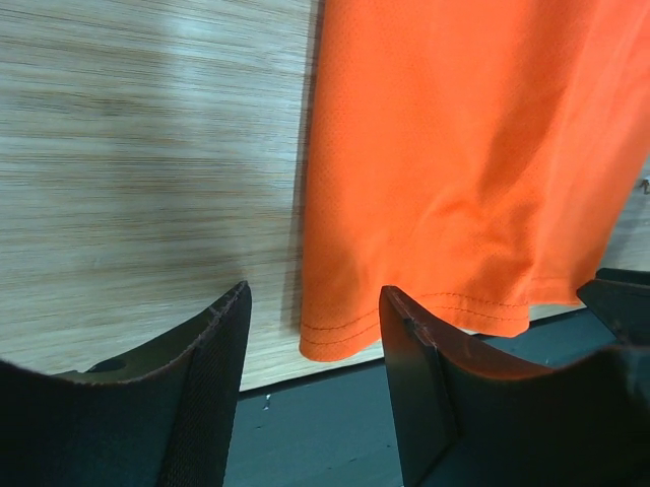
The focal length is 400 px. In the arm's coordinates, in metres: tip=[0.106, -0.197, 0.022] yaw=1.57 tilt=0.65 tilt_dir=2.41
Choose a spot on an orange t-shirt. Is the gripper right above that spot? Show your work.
Orange t-shirt: pixel (479, 137)
Where the gripper would land: (311, 288)
Offset right in the picture ≈ 0.080 m
Offset up in the picture ≈ 0.051 m
Picture right, in the arm's axes = (cos(yaw), sin(yaw)) = (cos(1.57), sin(1.57)) = (0.001, 1.000)
Picture up, in the arm's axes = (-sin(yaw), cos(yaw)) = (-1.000, 0.001)
Move = offset right × picture right + offset up × picture up = 0.080 × (0.001, 1.000) + 0.051 × (-1.000, 0.001) = (-0.051, 0.080) m
New position = tip + move = (0.106, -0.197) + (-0.051, 0.080) = (0.055, -0.117) m
Distance to move = √((-0.051)² + 0.080²) = 0.095 m
Lined up (within 0.02 m)? 0.095 ≥ 0.02, so no
